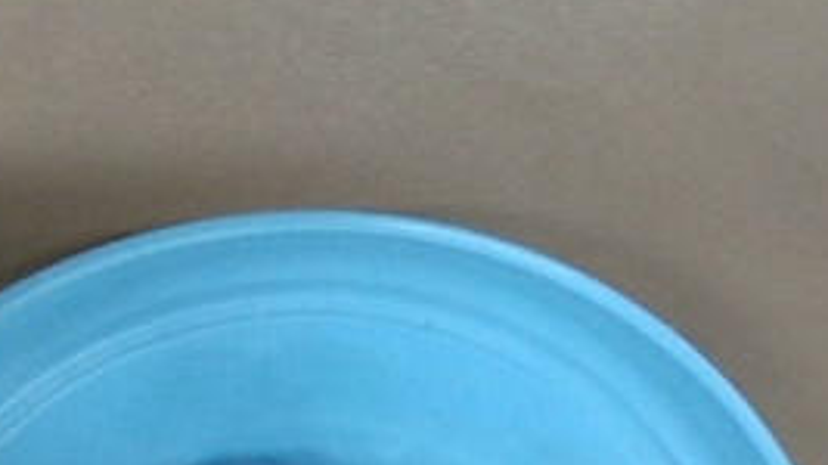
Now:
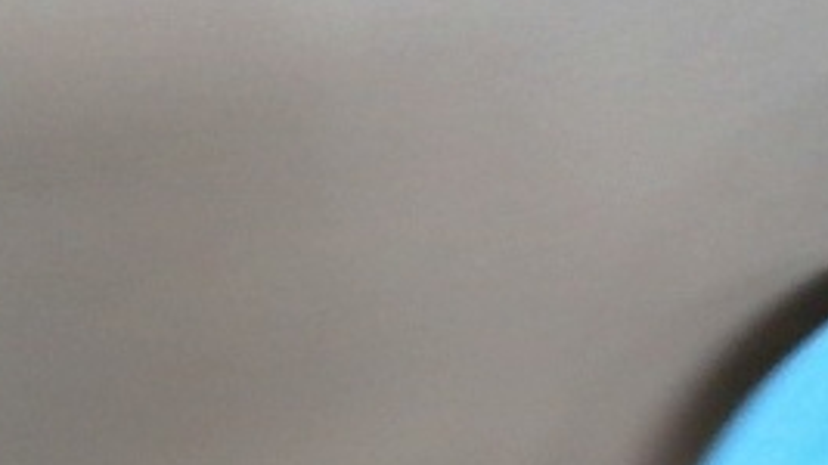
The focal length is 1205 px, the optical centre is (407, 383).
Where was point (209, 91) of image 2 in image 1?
out of view
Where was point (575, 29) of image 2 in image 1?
out of view
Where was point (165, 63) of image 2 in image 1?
out of view
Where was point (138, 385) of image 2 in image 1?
out of view
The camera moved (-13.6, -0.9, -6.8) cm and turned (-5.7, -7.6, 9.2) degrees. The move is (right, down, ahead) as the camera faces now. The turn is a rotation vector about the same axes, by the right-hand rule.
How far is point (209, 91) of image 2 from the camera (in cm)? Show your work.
In image 1: out of view, so can't triangulate
Estimated depth ≈ 25.6 cm
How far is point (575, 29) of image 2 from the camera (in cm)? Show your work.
In image 1: out of view, so can't triangulate
Estimated depth ≈ 25.7 cm
